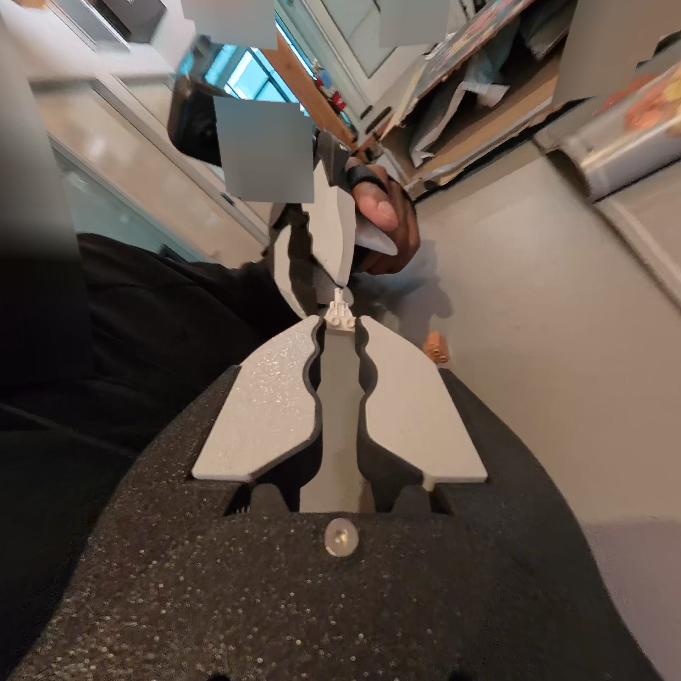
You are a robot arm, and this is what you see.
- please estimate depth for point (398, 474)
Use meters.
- 0.067 meters
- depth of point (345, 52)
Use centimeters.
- 468.4 centimeters
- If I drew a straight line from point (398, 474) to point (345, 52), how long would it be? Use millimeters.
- 6629 millimeters
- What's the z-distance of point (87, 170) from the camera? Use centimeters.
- 206.4 centimeters
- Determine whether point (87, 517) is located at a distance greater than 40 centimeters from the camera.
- no
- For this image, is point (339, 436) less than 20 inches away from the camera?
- yes
